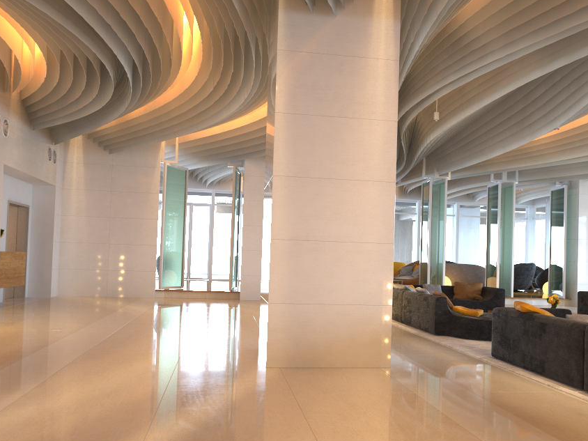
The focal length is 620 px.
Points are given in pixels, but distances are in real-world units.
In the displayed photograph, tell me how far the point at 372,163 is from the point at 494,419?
9.53ft

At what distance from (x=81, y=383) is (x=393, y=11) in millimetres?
4585

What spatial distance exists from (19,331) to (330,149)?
496 centimetres

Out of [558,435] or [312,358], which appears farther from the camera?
[312,358]

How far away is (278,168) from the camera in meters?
6.11

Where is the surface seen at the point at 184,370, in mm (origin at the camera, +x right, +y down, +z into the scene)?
(-1009, 1392, 5772)

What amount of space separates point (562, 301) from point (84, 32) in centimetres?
1439

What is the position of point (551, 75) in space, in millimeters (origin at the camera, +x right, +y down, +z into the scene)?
(3920, -2209, 9253)

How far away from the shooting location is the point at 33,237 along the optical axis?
14.8 meters

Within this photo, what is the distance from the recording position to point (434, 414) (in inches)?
167

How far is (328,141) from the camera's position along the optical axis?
6.19m

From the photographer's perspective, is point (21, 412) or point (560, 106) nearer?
point (21, 412)

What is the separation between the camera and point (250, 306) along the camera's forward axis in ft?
44.8

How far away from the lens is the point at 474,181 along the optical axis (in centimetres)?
1885

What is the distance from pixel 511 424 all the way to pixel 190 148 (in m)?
13.4

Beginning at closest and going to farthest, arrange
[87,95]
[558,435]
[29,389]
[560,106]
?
[558,435]
[29,389]
[560,106]
[87,95]

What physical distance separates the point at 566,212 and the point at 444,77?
1037 cm

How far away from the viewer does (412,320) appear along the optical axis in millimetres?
9866

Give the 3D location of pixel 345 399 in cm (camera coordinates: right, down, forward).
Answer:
(39, 137, 468)

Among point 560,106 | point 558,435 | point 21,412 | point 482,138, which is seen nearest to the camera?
point 558,435

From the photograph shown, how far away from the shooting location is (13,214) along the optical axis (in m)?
14.2

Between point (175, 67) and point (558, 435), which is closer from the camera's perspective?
point (558, 435)

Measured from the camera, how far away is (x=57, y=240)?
49.8ft
